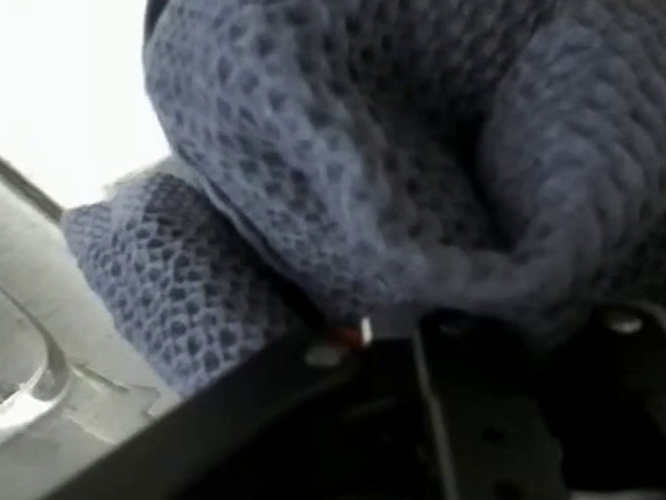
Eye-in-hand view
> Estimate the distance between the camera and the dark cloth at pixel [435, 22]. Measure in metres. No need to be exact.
0.13
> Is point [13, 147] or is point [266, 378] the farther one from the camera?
point [13, 147]
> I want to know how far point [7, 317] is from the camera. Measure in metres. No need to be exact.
0.30
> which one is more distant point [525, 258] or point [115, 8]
point [115, 8]
